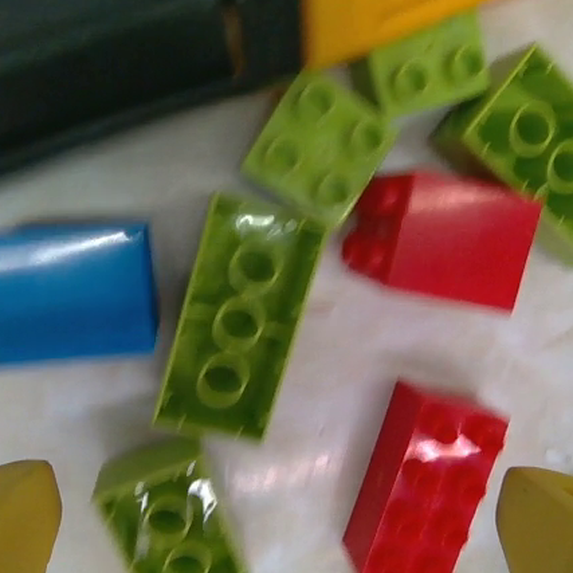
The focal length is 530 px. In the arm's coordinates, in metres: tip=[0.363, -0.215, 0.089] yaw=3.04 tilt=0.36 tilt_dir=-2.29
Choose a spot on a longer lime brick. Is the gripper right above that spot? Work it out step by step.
Longer lime brick: at (534, 132)
Going straight down, the gripper lands at: (237, 392)
Gap right in the picture ≈ 0.084 m
Gap up in the picture ≈ 0.072 m
Picture right, in the arm's axes = (cos(yaw), sin(yaw)) = (cos(3.04), sin(3.04)) = (-0.995, 0.101)
Picture up, in the arm's axes = (-sin(yaw), cos(yaw)) = (-0.101, -0.995)
Move = gap right * picture right + gap up * picture up = 0.084 * (-0.995, 0.101) + 0.072 * (-0.101, -0.995) = (-0.091, -0.063) m
New position = tip + move = (0.363, -0.215) + (-0.091, -0.063) = (0.272, -0.278) m
Length of the move = sqrt((-0.091)^2 + (-0.063)^2) = 0.111 m
Lined up (within 0.02 m)? 0.111 >= 0.02, so no
